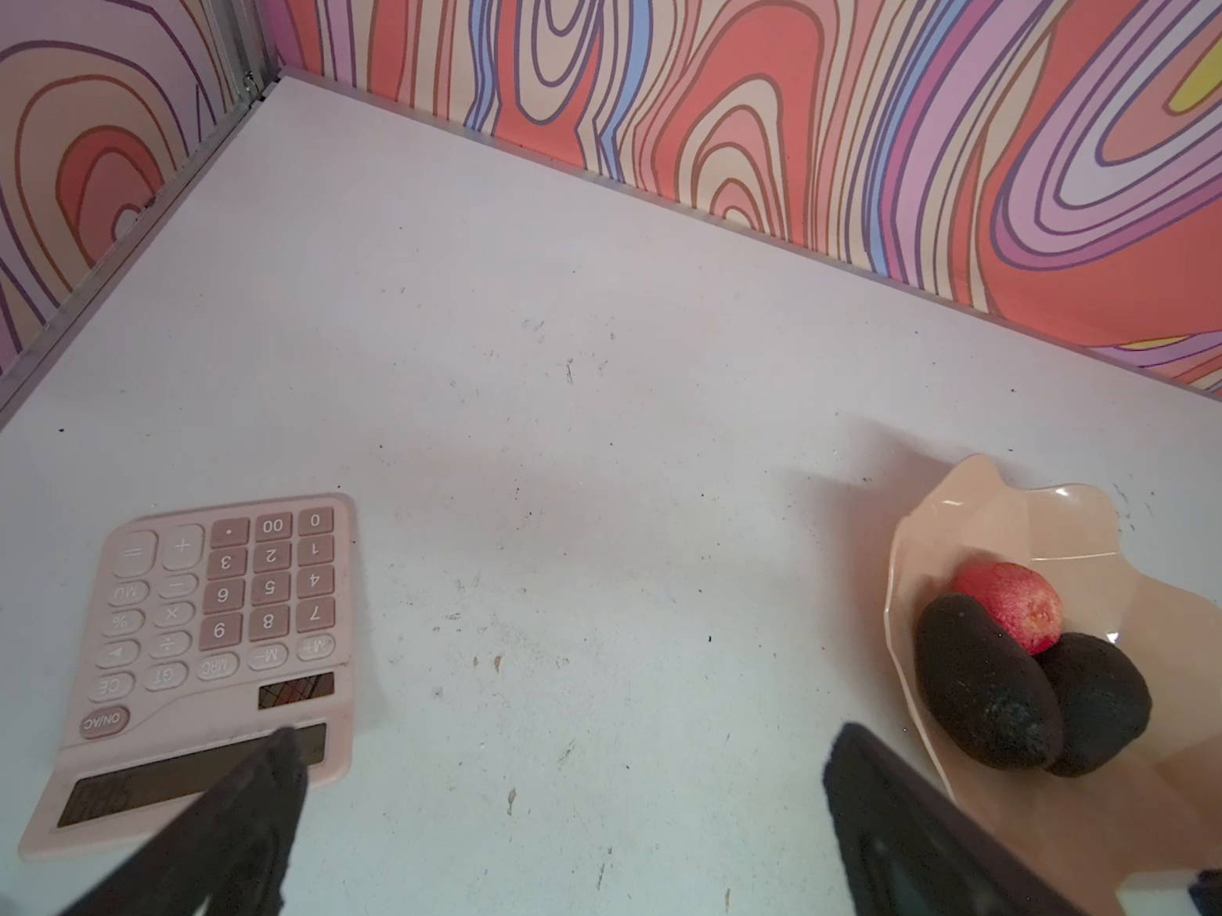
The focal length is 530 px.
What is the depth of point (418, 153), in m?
0.462
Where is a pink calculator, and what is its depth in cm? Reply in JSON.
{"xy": [215, 660], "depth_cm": 25.1}
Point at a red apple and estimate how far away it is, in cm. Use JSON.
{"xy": [1014, 592], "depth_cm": 33.0}
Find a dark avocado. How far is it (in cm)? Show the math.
Position in the image: (988, 693)
Edge pixels: (941, 726), (1026, 652)
Span in the image = √((1026 - 941)² + (726 - 652)²) = 113 px
Actual span ≈ 6.2 cm
Depth = focal length × actual span / span in the image = 530 × 6.2 / 113 = 29.1 cm
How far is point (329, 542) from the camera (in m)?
0.291
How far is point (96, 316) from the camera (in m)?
0.337
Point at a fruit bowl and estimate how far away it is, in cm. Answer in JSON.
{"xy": [1144, 830], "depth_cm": 30.4}
